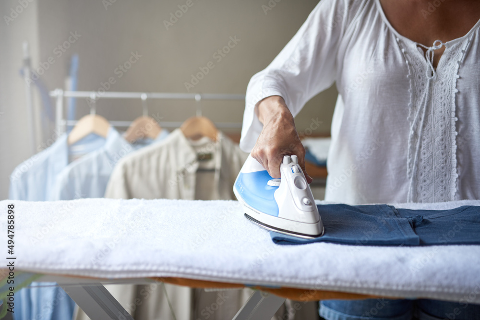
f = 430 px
Q1. Along the viewing direction, how far away is the wooden hanger near (89, 128)? Use centimeters. Round it. Return JSON.
A1. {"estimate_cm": 173}

Q2. How far away does the metal rack bar near (150, 95) sit from the point where this was shot? Use centimeters. Round it. Return JSON.
A2. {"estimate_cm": 181}

Q3. distance from camera to the drawstring tie on blouse near (423, 114)? Use centimeters. Round it. Return JSON.
A3. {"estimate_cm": 99}

Q4. In the actual world, the steam iron near (278, 198) is how far from the drawstring tie on blouse near (423, 114)? Use centimeters. Round it. Return JSON.
A4. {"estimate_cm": 44}

